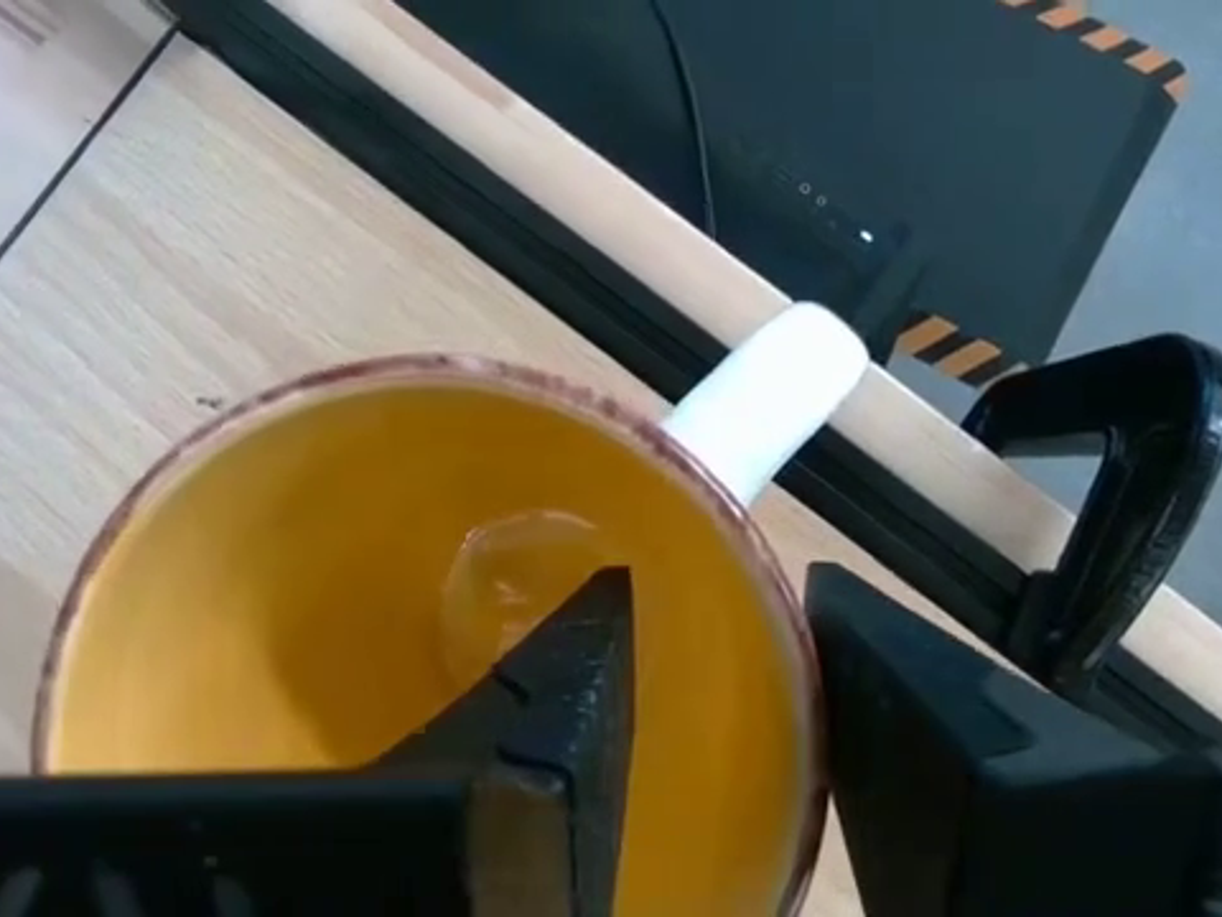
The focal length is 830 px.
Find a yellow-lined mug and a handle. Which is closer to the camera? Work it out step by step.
Yellow-lined mug: at (337, 548), depth ≈ 11.6 cm
Handle: at (1129, 403), depth ≈ 21.0 cm
Compare the depths: 11.6 < 21.0
Closer to the camera: yellow-lined mug
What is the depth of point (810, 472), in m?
0.201
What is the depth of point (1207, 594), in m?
1.047
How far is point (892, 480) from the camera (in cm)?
21.1
